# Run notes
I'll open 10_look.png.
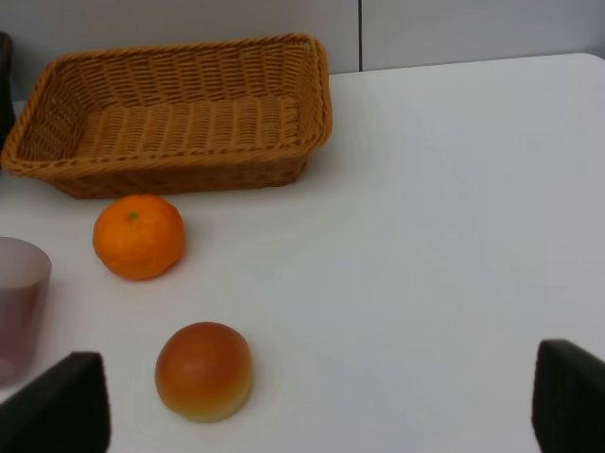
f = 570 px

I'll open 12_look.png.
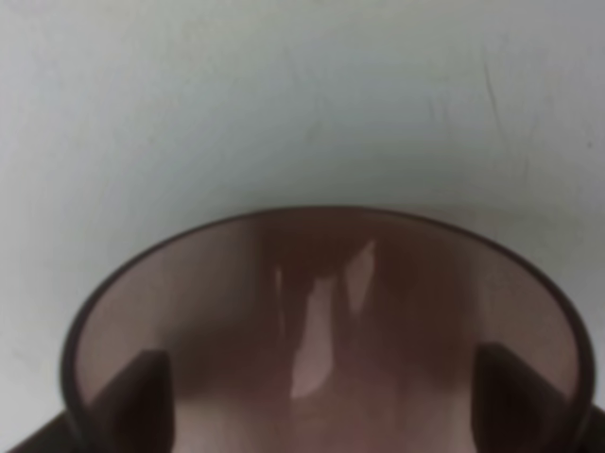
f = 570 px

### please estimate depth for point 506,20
3.8 inches

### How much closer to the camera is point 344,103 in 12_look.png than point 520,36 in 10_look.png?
20.0 inches

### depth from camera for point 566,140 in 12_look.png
4.1 inches

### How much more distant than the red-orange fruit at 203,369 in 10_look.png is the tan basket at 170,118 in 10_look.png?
9.0 inches

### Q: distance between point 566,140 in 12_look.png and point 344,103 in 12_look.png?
1.6 inches

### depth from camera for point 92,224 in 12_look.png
4.2 inches

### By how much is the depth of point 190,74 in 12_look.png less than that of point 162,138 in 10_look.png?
18.4 inches

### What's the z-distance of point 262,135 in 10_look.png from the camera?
22.0 inches

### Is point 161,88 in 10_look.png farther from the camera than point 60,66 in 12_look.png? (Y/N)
Y

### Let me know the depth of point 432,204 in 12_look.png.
4.3 inches

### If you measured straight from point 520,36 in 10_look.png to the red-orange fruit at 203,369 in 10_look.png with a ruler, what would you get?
19.1 inches

